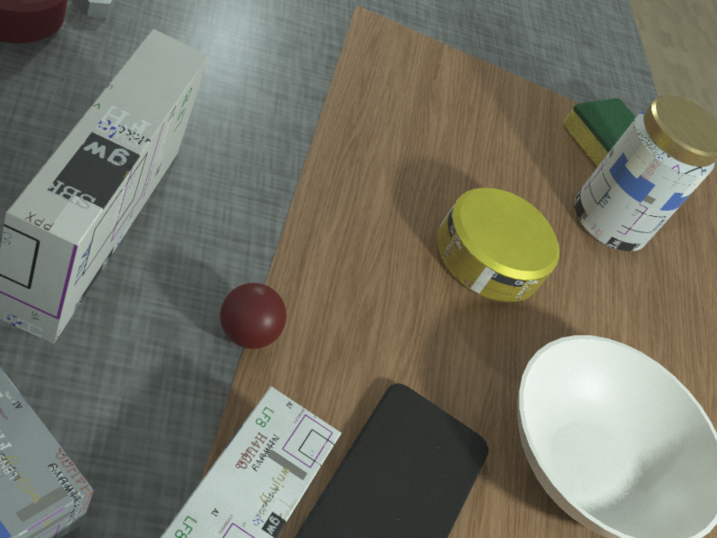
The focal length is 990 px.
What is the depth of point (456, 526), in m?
0.58
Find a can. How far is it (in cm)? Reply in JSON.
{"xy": [497, 245], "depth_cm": 69.4}
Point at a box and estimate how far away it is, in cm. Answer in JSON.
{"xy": [95, 186], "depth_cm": 52.2}
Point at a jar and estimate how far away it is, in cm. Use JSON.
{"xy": [648, 173], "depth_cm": 73.4}
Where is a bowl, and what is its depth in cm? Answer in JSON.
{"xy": [617, 440], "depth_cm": 66.3}
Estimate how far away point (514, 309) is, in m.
0.71
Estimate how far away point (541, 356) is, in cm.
63.3
